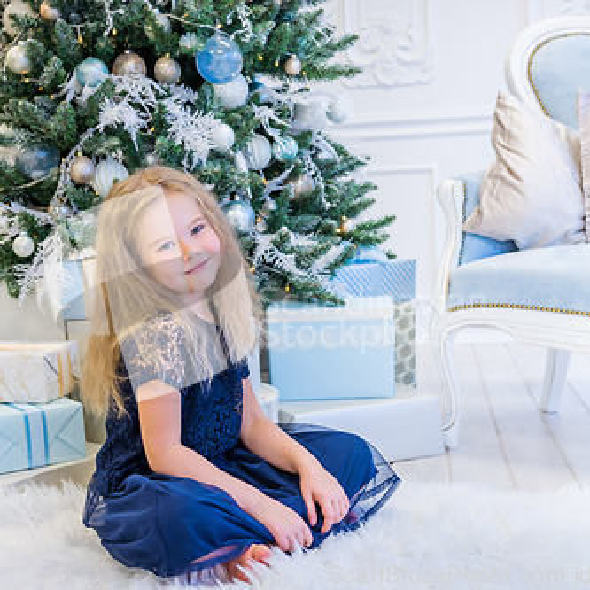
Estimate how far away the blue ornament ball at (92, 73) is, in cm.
124.5
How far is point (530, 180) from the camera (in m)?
1.47
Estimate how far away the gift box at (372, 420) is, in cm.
138.3
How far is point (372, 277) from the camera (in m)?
1.49
